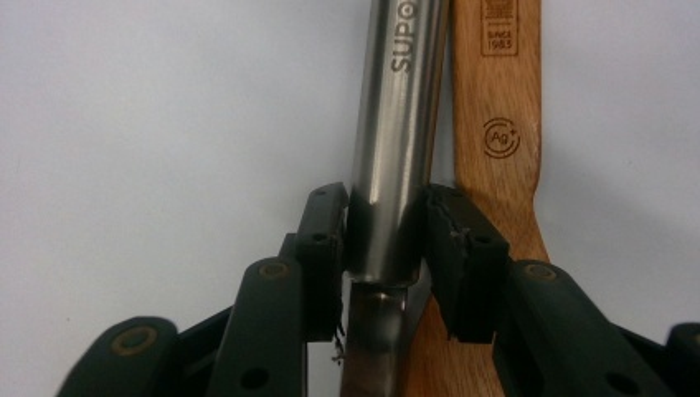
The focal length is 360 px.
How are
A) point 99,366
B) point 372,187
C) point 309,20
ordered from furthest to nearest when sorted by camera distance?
point 309,20 → point 372,187 → point 99,366

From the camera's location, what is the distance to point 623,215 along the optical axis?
0.11 meters

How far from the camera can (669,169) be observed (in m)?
0.11

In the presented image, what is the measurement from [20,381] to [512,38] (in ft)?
0.65

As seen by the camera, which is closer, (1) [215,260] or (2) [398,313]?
(2) [398,313]

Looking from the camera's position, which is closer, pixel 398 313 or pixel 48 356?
pixel 398 313

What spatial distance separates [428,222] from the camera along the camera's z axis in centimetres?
9.1

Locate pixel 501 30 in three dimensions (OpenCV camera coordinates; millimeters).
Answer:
(45, -49, 104)

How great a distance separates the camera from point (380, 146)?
8.8cm

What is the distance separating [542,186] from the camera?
112 millimetres

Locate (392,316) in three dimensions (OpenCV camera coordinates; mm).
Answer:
(11, 30, 91)

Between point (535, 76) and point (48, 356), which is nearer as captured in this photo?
point (535, 76)

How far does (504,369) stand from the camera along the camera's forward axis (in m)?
0.07

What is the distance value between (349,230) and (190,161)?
62 millimetres

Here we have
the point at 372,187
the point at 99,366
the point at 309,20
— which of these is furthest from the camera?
the point at 309,20

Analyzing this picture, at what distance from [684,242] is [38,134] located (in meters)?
0.21

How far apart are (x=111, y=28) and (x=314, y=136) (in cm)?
7.6

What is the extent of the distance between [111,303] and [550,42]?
0.17 metres

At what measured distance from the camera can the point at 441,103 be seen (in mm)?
113

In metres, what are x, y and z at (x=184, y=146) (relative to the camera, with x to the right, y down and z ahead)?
(-0.054, -0.017, 0.118)

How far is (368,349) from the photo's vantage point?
0.09 metres

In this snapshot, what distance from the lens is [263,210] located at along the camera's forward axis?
117mm
